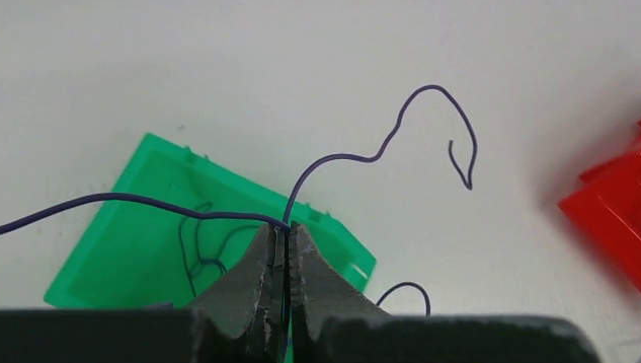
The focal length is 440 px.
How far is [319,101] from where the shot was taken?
0.400 metres

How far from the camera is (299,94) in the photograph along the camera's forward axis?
39.9 cm

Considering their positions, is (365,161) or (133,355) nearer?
(133,355)

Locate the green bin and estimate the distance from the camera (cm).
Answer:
[152,227], 31.4 cm

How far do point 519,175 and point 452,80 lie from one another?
0.108m

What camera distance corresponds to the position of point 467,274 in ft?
1.212

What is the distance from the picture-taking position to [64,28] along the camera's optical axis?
391mm

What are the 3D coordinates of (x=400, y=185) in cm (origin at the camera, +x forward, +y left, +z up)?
(38.6, -6.8, -0.3)

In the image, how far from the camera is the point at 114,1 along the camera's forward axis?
407mm

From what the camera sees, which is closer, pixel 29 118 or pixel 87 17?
pixel 29 118

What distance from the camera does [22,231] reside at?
323 mm

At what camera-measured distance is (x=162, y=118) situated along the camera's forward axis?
376mm

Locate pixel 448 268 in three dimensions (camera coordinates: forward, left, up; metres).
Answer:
(0.369, -0.104, -0.072)

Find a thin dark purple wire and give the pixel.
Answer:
[434,87]

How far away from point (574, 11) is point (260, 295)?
51.3 centimetres

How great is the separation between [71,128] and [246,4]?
0.201m

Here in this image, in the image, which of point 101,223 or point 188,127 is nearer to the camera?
point 101,223

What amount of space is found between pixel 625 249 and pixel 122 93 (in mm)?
436

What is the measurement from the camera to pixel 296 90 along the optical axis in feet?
1.313
